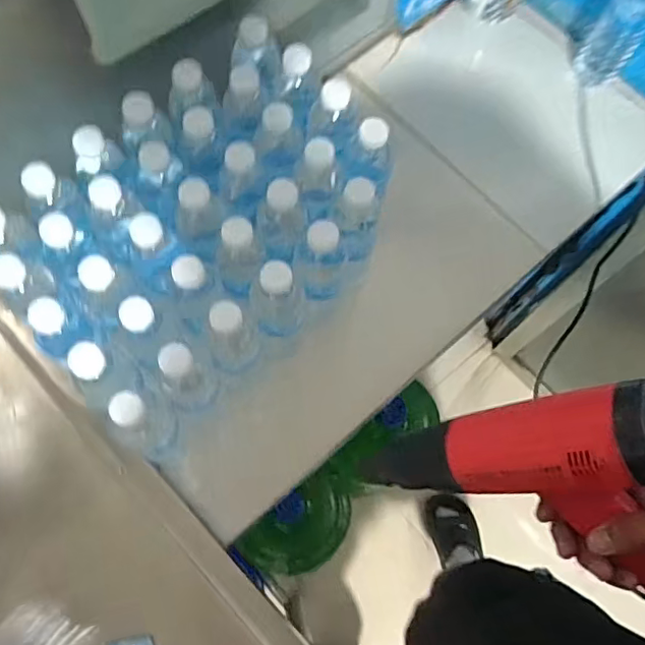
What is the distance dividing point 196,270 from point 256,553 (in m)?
0.75

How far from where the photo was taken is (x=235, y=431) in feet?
2.30

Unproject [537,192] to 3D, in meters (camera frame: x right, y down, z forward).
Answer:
(0.343, -0.202, 0.958)

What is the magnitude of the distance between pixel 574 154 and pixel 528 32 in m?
0.22

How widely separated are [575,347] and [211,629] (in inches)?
53.87

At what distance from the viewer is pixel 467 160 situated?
108.3 cm

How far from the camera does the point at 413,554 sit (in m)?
1.41

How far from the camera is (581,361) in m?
1.67

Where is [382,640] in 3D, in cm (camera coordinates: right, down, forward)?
(14.1, 76.8, 132.9)

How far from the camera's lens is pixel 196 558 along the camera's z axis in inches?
24.10

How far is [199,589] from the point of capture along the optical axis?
607 millimetres

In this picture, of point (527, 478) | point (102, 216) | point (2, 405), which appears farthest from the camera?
point (2, 405)

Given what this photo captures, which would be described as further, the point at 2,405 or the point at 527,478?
the point at 2,405

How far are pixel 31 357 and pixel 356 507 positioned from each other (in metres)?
0.99

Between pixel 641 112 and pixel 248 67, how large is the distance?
0.57 m

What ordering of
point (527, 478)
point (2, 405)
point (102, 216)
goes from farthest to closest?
point (2, 405) > point (102, 216) > point (527, 478)

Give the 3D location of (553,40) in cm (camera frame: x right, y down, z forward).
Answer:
(35.1, -42.6, 93.3)

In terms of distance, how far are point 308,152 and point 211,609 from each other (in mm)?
502

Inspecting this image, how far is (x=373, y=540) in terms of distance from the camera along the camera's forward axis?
56.00 inches

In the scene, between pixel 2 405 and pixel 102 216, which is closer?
pixel 102 216

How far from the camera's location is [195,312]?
2.055ft

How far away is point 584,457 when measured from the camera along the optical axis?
38.9 centimetres
